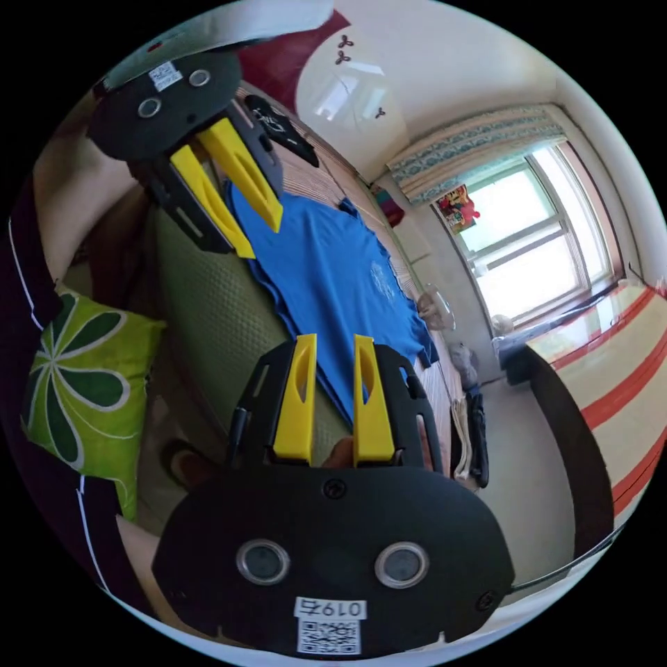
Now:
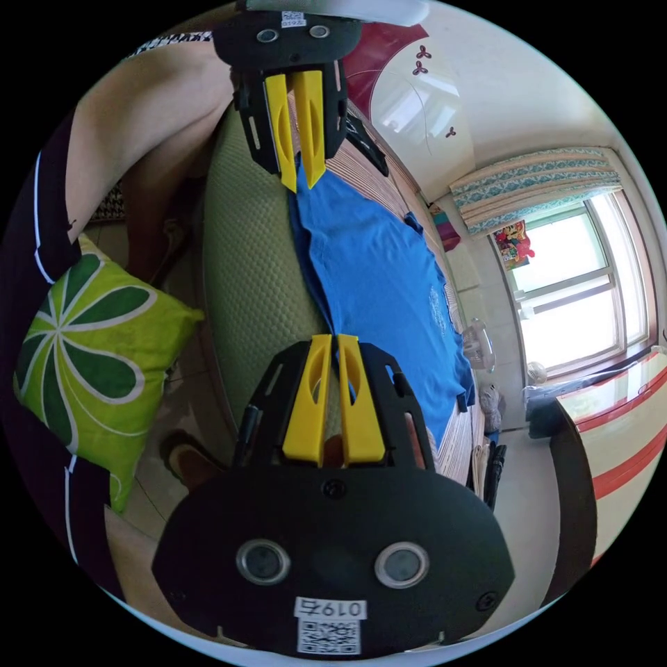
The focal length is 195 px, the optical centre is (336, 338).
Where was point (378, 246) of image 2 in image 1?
[312, 236]
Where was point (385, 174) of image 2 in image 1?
[316, 165]
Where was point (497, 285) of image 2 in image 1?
[447, 250]
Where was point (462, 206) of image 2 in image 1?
[401, 181]
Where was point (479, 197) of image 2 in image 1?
[417, 170]
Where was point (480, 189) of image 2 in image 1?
[417, 162]
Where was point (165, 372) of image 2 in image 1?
[144, 378]
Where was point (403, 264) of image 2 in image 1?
[336, 245]
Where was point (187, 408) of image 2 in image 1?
[173, 423]
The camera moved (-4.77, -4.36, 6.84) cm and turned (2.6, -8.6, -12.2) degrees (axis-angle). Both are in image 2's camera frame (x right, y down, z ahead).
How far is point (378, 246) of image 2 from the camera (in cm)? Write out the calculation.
In image 1: (312, 236)
Lens distortion: too large to triangulate
Depth ≈ 45.4 cm
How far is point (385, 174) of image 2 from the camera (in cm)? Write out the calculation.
In image 1: (316, 165)
Lens distortion: too large to triangulate
Depth ≈ 91.8 cm
